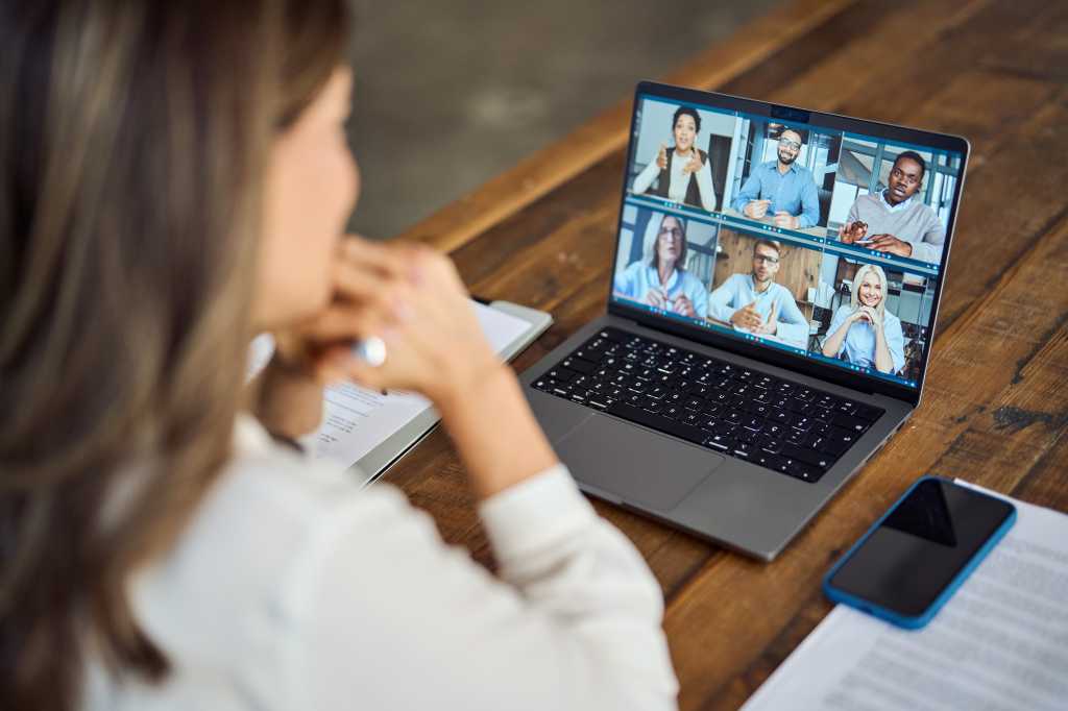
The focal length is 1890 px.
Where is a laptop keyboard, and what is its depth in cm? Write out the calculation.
Location: (711, 402)
Edges: (558, 364), (855, 441)
Span in pixels = sqrt((855 - 558)^2 + (441 - 364)^2) = 307 px
Physical span: about 24.0 cm
Depth = focal length * physical span / span in pixels = 1890 * 24.0 / 307 = 147.8 cm
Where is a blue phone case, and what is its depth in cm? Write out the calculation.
Location: (941, 596)
Edges: (832, 602), (1014, 518)
Span in pixels = sqrt((1014 - 832)^2 + (602 - 518)^2) = 200 px
Physical span: about 13.6 cm
Depth = focal length * physical span / span in pixels = 1890 * 13.6 / 200 = 128.5 cm
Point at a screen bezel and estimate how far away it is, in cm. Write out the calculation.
Location: (822, 123)
Edges: (650, 81), (922, 392)
Span in pixels = sqrt((922 - 650)^2 + (392 - 81)^2) = 413 px
Physical span: about 32.3 cm
Depth = focal length * physical span / span in pixels = 1890 * 32.3 / 413 = 147.8 cm
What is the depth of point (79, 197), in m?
0.997
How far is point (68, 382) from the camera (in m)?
1.018
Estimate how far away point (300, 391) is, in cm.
134.3
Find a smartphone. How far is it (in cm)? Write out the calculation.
Location: (920, 550)
Edges: (841, 603), (996, 497)
Span in pixels = sqrt((996 - 841)^2 + (603 - 497)^2) = 188 px
Physical span: about 13.1 cm
Depth = focal length * physical span / span in pixels = 1890 * 13.1 / 188 = 131.7 cm
